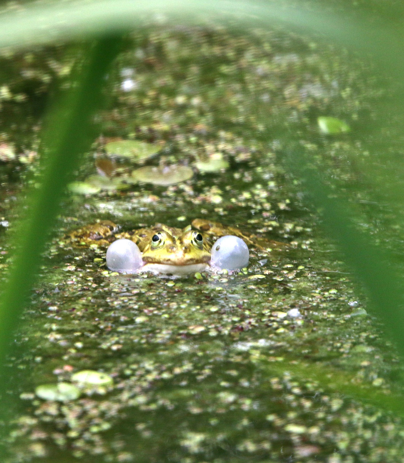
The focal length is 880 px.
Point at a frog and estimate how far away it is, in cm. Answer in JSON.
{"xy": [171, 244], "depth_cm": 35.0}
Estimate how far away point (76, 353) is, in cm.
29.3
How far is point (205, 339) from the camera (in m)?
0.303
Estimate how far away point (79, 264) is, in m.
0.357
